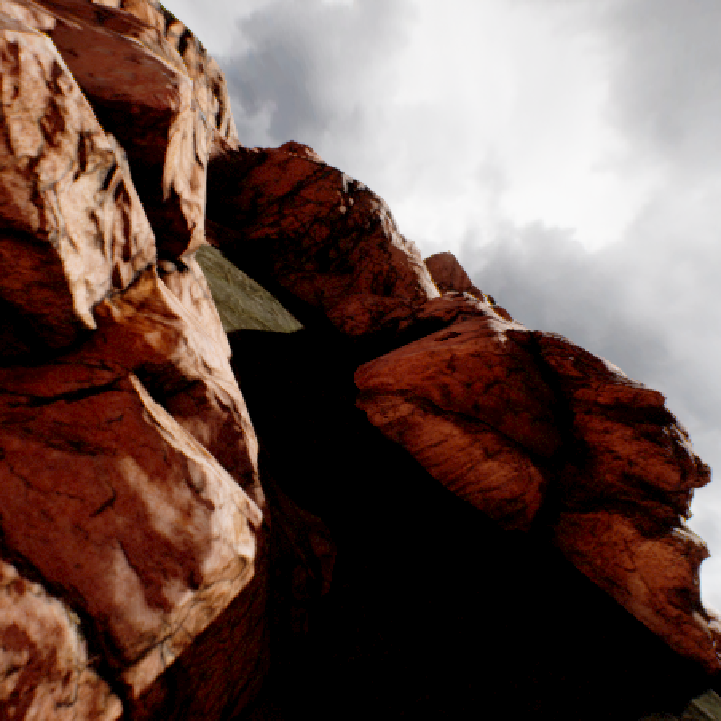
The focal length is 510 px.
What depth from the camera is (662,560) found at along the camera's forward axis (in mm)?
16559

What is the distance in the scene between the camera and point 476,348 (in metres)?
20.7

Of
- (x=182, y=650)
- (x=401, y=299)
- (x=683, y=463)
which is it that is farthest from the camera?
(x=401, y=299)

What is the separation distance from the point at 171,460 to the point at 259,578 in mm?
2643

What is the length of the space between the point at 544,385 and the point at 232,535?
15541mm

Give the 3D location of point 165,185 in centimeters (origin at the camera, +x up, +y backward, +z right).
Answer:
(453, -1250, -505)

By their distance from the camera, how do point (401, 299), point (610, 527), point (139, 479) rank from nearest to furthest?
point (139, 479), point (610, 527), point (401, 299)

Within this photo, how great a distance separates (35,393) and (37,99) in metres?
5.12

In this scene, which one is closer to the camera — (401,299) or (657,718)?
(657,718)

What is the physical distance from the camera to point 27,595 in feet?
21.4

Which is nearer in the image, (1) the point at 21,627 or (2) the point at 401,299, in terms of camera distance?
(1) the point at 21,627

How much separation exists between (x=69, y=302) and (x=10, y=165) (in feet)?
8.13

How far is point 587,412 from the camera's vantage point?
20125 millimetres

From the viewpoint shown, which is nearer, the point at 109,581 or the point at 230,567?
the point at 109,581

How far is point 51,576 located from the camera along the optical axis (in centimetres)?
687

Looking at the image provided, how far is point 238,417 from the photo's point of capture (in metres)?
11.2

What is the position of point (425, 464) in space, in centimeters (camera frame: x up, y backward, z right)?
(-364, -1881, 224)

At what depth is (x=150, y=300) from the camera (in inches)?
442

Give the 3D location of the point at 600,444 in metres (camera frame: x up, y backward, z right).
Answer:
(-2.95, -19.66, 8.68)

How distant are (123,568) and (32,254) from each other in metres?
5.37

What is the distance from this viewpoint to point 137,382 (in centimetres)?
975

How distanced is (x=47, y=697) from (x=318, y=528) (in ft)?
26.8

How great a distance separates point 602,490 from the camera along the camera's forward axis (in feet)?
62.4
